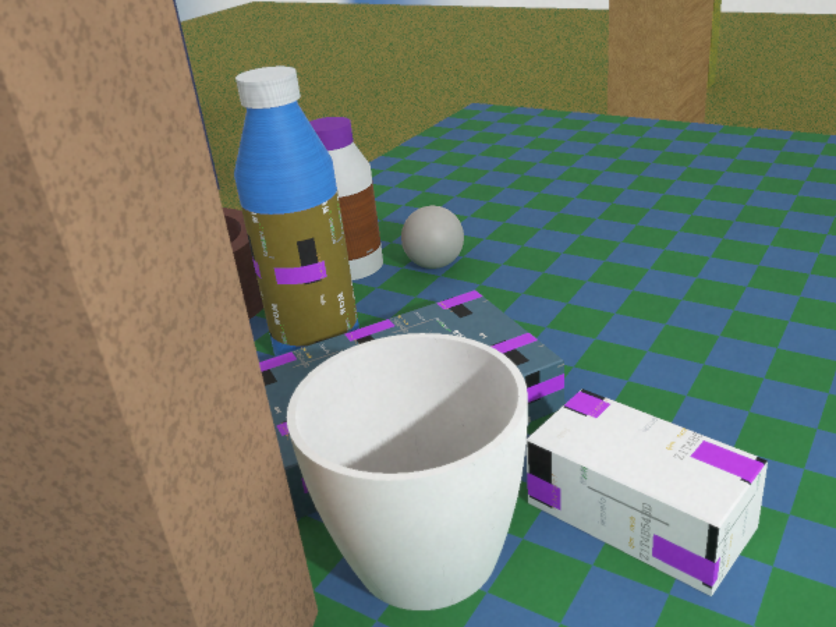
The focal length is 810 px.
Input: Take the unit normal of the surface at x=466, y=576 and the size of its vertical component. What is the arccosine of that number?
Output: 75°.
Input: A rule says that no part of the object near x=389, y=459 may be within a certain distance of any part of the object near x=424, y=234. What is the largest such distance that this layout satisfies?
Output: 19.9 centimetres.
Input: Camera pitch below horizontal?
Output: 30°.
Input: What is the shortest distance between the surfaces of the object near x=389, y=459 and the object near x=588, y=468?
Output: 1.1 centimetres.
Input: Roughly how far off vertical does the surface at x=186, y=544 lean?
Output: 0°.
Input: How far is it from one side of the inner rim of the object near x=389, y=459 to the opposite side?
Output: 8.2 centimetres.
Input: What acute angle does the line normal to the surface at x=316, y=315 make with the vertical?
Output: 90°.
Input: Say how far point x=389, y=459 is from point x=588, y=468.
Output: 8.7 centimetres.
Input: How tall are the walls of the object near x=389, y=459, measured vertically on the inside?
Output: 7.6 centimetres.
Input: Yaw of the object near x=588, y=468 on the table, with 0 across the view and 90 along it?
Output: 42°.
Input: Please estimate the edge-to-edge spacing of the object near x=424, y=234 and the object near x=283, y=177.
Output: 6.8 centimetres.
